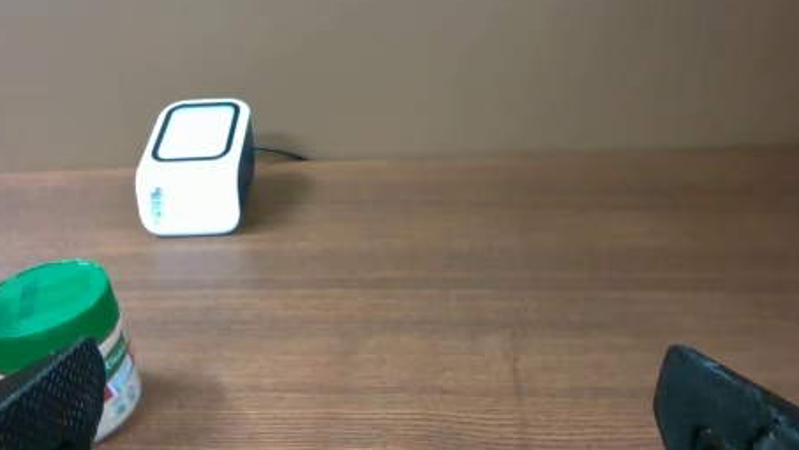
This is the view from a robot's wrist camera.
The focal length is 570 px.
Q: i'm wondering: would 0.2 m forward leave the fingertips short of the round green-lidded jar at pixel column 52, row 306?
A: no
Q: right or left: gripper position relative to the round green-lidded jar at pixel column 52, row 306 in the photo?
A: right
